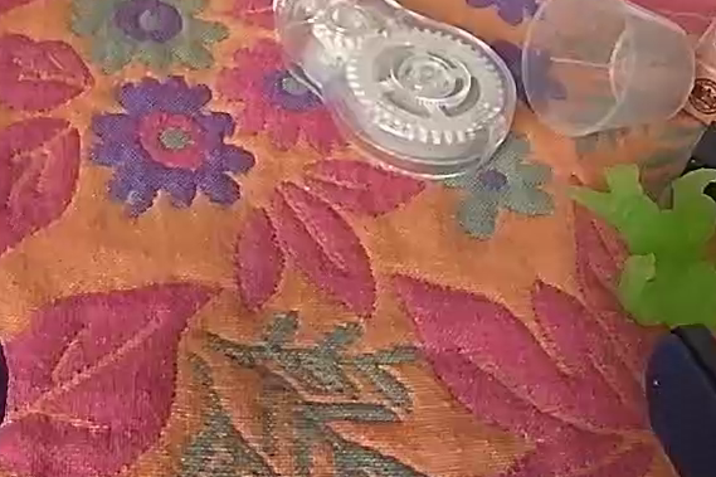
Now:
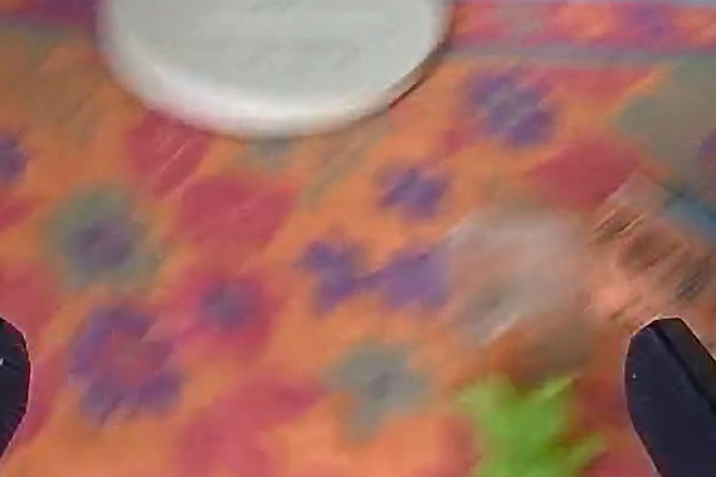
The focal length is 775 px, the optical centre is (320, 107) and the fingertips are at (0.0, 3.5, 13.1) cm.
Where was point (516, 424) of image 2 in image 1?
[654, 228]
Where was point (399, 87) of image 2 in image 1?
out of view
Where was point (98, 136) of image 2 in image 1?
out of view
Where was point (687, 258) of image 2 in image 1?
out of view
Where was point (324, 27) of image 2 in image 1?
out of view
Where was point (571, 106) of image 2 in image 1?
out of view
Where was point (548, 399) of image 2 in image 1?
[685, 204]
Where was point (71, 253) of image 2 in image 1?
[106, 27]
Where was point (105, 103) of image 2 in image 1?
out of view
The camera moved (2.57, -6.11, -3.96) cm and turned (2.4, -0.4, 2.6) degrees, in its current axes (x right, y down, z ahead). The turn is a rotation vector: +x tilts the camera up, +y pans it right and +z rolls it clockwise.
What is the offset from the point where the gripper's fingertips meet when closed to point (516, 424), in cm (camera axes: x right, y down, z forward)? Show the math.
Same point in image 1: (654, 228)
Lens distortion: too large to triangulate
Depth by eye: about 20.5 cm
Right of the camera: about 5.7 cm
Down from the camera: about 9.1 cm
From the fingertips = (right, down, depth) - fingertips = (5.7, 9.1, 20.5) - (0.0, 3.5, 13.1) = (5.7, 5.6, 7.4) cm
If I closed now, would that point be between the fingertips? no
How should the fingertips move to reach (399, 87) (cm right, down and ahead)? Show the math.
Same point in image 1: out of view, so can't triangulate
Depth by eye: about 32.7 cm
Right of the camera = (x - centre x) * depth / focal length = (399 - 320) * 32.7 / 775 = 3.3 cm
Down from the camera = (y - centre y) * depth / focal length = (87 - 107) * 32.7 / 775 = -0.8 cm
From the fingertips = (right, down, depth) - fingertips = (3.3, -0.8, 32.7) - (0.0, 3.5, 13.1) = (3.3, -4.3, 19.6) cm
If I closed now, would that point be between the fingertips? no
